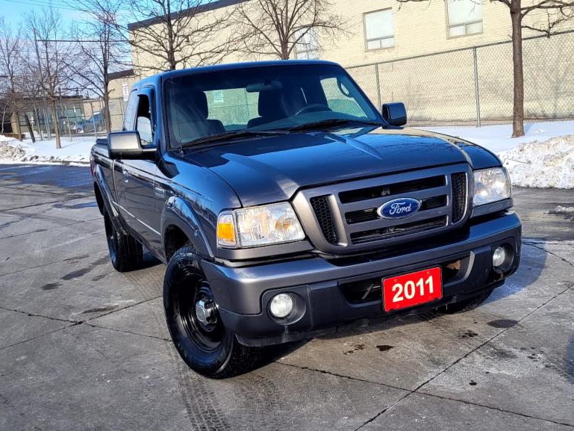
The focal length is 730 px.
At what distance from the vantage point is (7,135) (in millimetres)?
56064

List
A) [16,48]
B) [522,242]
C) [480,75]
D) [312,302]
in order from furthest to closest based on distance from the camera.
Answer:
[16,48] → [480,75] → [522,242] → [312,302]

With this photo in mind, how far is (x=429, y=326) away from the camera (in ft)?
15.1

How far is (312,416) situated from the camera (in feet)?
11.5

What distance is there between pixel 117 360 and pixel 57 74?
102 feet

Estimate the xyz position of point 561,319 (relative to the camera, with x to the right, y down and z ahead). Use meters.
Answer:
(1.72, 0.65, 4.46)

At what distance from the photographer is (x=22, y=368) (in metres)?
4.74

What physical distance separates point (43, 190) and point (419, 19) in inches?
588

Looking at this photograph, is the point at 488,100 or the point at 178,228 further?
the point at 488,100

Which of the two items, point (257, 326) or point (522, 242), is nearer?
point (257, 326)

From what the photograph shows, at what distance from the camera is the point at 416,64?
2602 centimetres

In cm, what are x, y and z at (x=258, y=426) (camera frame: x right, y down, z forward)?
(-13, 99, 347)

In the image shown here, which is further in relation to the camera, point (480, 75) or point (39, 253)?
point (480, 75)

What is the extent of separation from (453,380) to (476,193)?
40.9 inches

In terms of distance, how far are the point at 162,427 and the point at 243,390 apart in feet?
1.67

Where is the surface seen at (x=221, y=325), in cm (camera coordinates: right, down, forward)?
(-35, 59, 400)

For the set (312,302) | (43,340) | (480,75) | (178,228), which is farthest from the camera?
(480,75)

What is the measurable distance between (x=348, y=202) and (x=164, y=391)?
1.48 metres

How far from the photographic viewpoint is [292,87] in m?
5.18

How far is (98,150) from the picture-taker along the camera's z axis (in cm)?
709

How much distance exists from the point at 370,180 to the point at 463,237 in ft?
2.05

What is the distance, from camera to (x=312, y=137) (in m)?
4.42

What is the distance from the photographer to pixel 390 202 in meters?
3.63
